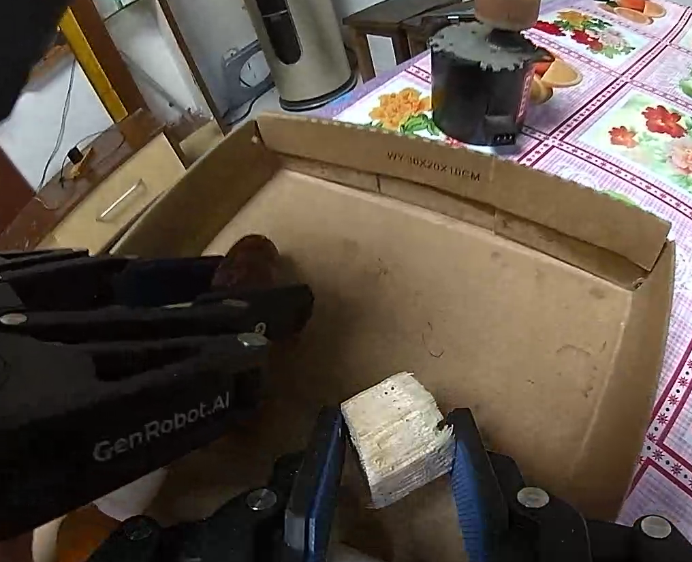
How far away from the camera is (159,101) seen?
1751 millimetres

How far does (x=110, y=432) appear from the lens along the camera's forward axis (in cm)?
5.5

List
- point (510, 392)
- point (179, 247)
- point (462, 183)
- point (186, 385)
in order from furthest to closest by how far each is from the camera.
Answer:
point (179, 247) > point (462, 183) > point (510, 392) > point (186, 385)

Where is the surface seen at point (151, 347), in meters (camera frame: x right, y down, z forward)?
(-0.039, 0.012, 0.076)

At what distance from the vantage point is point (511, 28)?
0.172m

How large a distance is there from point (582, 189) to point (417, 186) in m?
0.074

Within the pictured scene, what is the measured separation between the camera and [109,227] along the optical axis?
147.5cm

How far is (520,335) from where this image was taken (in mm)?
144

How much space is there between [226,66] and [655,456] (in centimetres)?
217.5

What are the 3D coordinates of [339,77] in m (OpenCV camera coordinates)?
(-0.051, -0.965, 1.824)

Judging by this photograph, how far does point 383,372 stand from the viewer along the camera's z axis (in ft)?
0.485

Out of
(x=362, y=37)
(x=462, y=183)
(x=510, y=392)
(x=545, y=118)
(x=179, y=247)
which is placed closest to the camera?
(x=510, y=392)

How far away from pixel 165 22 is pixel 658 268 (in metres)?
1.926

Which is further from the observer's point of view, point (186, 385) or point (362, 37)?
point (362, 37)

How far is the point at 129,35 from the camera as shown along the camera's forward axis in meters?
1.441

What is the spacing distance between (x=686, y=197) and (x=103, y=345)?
25.1 cm

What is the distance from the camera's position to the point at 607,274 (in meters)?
0.144

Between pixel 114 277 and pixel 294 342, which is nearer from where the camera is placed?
pixel 114 277

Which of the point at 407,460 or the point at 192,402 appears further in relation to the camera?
the point at 407,460

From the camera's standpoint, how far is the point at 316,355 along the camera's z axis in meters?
0.158

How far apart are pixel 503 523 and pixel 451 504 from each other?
58mm

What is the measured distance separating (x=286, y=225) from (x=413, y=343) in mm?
91

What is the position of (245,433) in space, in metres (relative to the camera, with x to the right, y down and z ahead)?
(-0.038, 0.056, 0.145)
